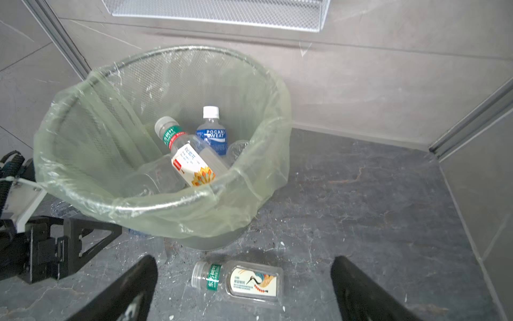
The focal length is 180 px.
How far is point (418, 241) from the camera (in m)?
0.387
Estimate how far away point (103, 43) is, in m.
0.567
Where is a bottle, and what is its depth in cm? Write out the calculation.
Position in the image: (246, 283)
Opposite edges: (192, 274), (282, 288)
Apparent size = √((282 − 192)² + (288 − 274)²) = 91 px
True size ≈ 15.9 cm
Distance from the camera = focal length × true size / apparent size = 180 × 15.9 / 91 = 31.5 cm
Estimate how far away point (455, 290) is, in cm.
34.1
